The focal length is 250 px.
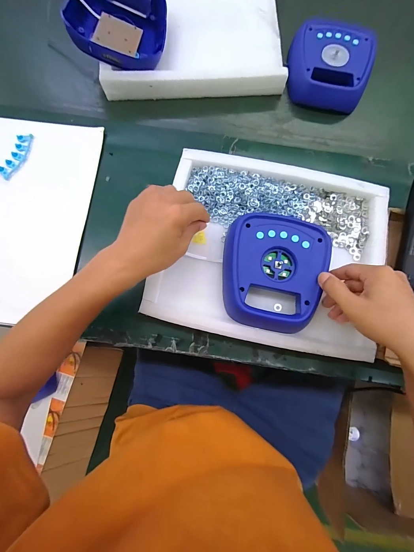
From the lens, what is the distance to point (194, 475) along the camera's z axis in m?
0.331

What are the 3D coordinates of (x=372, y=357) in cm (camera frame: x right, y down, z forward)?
(24.2, 12.0, 37.0)

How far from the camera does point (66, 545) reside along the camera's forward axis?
216 millimetres

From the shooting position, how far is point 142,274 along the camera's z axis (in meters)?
0.314

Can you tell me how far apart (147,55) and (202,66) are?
4.25 inches

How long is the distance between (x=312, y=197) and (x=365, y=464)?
0.975m

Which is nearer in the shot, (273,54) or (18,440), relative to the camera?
(18,440)

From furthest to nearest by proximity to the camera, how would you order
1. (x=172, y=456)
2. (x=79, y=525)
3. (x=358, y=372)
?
(x=358, y=372), (x=172, y=456), (x=79, y=525)

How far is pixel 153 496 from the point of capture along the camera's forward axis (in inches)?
11.22

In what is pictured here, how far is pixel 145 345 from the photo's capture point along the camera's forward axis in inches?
16.05

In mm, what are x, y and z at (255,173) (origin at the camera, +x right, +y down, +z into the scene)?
(83, -176, 433)

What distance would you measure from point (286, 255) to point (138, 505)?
1.185ft

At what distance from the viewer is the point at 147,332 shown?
0.415 m

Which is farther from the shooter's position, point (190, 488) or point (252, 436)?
point (252, 436)

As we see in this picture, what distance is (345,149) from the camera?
1.602 feet

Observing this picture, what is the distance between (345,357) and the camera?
14.74 inches

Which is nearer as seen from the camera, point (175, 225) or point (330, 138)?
point (175, 225)

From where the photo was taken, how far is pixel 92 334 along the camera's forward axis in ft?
1.342

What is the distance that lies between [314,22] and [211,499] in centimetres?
82.0

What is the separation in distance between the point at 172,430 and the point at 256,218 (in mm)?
355

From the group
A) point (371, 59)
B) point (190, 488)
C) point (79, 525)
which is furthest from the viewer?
point (371, 59)

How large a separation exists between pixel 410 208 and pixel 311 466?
0.517m

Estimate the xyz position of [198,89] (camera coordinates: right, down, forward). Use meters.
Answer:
(-0.016, -0.360, 0.487)
